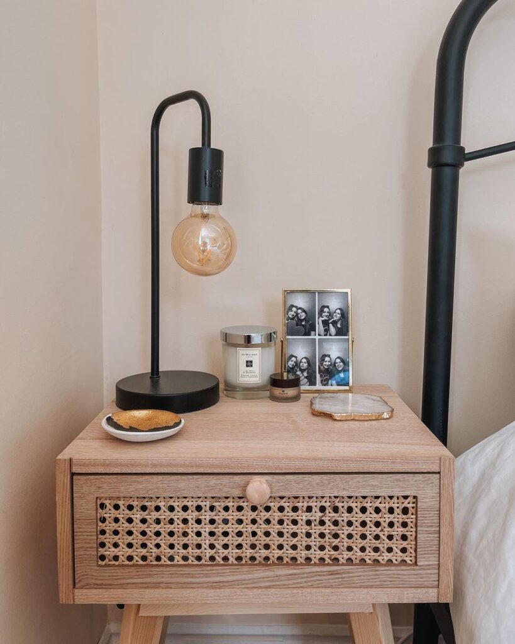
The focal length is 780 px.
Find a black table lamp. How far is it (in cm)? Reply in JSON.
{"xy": [193, 256], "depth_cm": 96.8}
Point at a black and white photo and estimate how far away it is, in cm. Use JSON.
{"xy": [319, 338], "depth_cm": 108.7}
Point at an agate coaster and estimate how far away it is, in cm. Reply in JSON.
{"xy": [351, 407], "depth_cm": 97.0}
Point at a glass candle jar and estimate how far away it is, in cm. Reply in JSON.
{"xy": [248, 360], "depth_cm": 102.6}
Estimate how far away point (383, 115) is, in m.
1.112
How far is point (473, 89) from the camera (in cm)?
109.8
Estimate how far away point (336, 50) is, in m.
1.103
